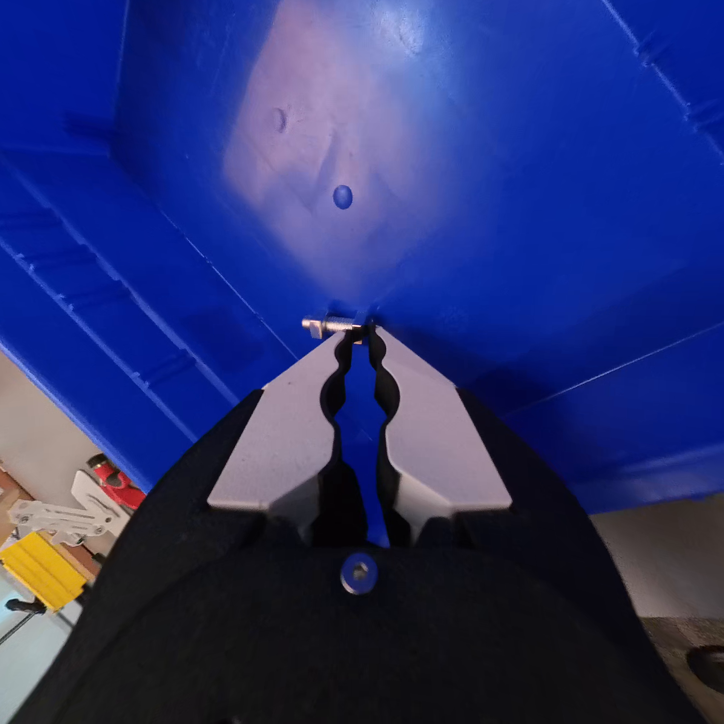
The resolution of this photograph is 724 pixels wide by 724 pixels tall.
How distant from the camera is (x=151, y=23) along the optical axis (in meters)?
0.138

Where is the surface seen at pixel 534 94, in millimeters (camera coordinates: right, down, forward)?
(56, -86, 98)

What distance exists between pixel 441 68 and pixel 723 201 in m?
0.097

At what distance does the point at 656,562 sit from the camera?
15.8cm

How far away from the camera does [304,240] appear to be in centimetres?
15.5

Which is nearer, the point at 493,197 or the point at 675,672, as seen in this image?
the point at 493,197

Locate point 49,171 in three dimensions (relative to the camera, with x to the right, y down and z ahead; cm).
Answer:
(-16.2, -9.9, 15.7)

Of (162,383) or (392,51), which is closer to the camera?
(392,51)

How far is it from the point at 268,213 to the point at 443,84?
9.4 centimetres

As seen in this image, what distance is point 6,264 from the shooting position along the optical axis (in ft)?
0.425

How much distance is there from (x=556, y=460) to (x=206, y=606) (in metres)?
0.118

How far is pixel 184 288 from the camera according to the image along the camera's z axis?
17.2cm

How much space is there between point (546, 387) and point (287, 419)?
0.117m

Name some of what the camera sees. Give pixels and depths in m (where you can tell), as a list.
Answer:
- white bracket (66,517): 0.582 m
- small steel bolt (329,325)
- blue bin (509,196): 0.112 m

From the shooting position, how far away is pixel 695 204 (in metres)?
0.093

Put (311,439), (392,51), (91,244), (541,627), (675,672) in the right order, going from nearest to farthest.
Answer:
(541,627)
(311,439)
(392,51)
(91,244)
(675,672)

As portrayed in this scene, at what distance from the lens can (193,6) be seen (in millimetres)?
128

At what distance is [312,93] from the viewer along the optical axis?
0.124m
